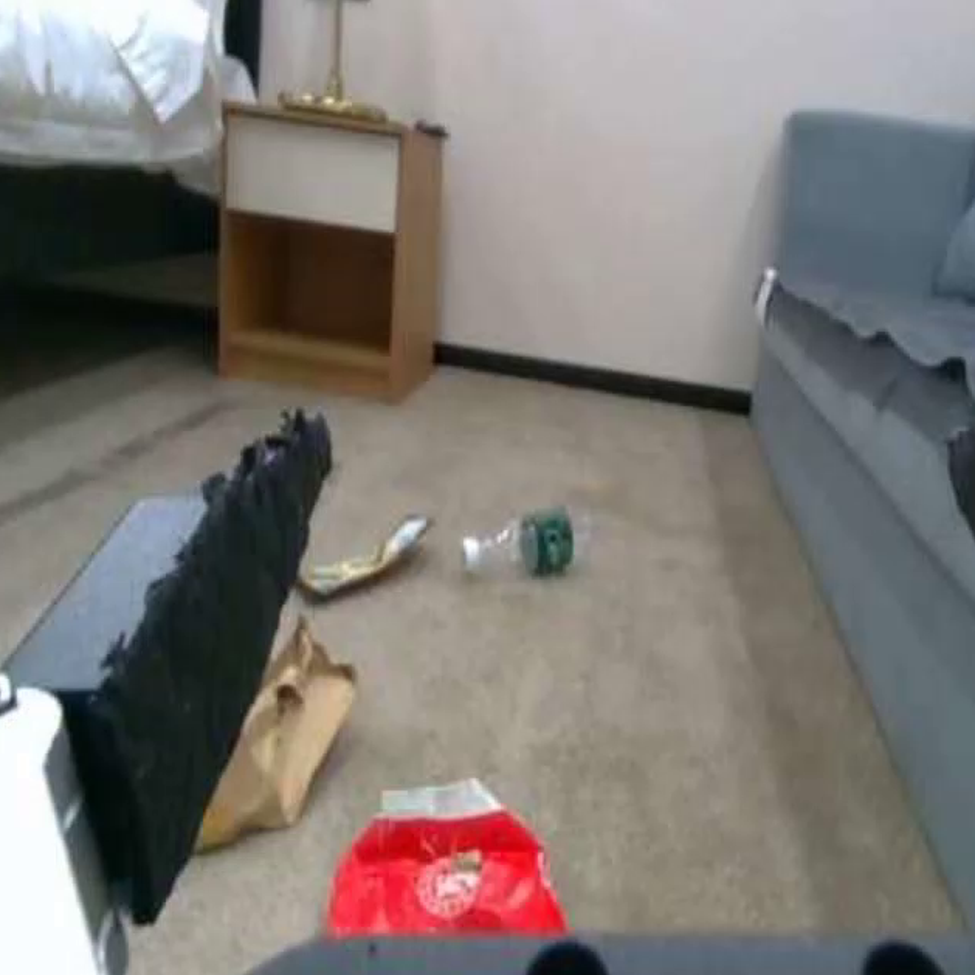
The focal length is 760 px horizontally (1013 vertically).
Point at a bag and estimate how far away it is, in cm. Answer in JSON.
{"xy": [448, 859], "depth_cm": 53.0}
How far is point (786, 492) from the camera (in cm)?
136.7
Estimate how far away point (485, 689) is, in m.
0.80
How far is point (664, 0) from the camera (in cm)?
183.6
